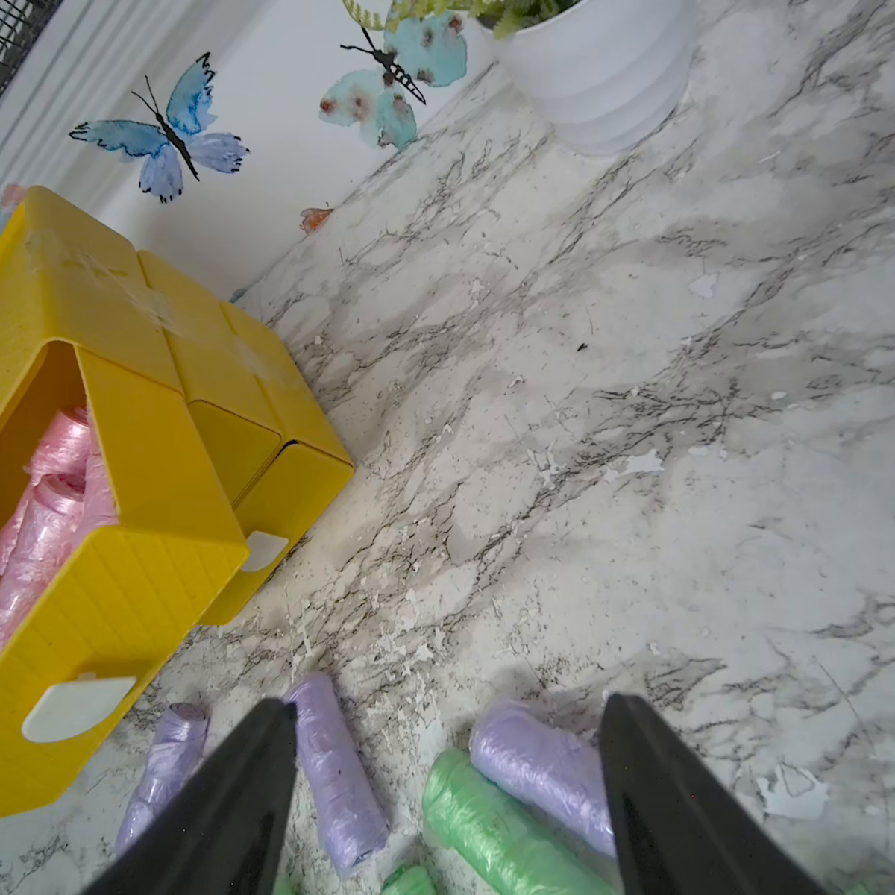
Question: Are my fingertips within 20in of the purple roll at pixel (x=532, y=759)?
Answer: Yes

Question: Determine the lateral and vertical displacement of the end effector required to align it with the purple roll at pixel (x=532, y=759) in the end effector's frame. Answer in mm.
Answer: It's 48mm right and 156mm down in the gripper's frame.

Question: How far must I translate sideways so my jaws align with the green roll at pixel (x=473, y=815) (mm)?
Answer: It's 19mm right.

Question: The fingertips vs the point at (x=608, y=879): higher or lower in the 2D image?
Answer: The fingertips are higher in the 2D image.

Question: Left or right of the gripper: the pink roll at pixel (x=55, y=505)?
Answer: Looks like left.

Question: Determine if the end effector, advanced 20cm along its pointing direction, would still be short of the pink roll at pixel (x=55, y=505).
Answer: No

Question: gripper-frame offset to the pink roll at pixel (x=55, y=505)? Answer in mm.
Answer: In the end effector's own frame, reaching the pink roll at pixel (x=55, y=505) takes a move of 204mm left, 59mm down and 161mm forward.

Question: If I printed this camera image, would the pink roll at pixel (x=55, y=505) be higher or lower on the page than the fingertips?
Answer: The pink roll at pixel (x=55, y=505) is higher in the camera image.

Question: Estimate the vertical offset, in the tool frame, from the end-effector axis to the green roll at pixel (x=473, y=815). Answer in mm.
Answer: The up/down offset of the green roll at pixel (x=473, y=815) from the tool axis, in the tool frame, is 188mm down.

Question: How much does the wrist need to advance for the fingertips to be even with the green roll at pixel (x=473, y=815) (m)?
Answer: Estimated 0.089m.

